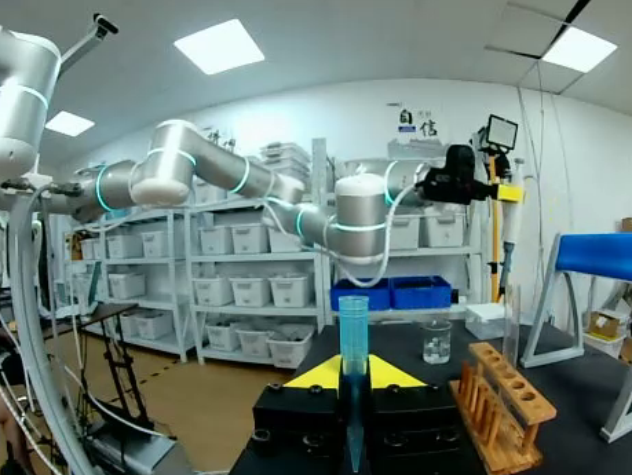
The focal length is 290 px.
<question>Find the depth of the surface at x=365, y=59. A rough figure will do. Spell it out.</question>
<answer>two hundred twenty-four centimetres</answer>
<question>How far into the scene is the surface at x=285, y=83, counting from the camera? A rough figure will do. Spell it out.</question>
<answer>two hundred sixty-six centimetres</answer>
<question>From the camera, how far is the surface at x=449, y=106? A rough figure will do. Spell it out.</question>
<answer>two hundred thirty-nine centimetres</answer>
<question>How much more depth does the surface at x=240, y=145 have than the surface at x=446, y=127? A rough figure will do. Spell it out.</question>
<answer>forty-five centimetres</answer>
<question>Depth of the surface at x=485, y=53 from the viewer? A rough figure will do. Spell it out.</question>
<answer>one hundred eighty-four centimetres</answer>
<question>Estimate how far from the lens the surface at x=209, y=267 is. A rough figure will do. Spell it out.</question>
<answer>two hundred seventy-eight centimetres</answer>
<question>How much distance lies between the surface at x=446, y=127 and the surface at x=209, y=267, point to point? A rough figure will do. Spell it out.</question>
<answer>two hundred sixty-seven centimetres</answer>
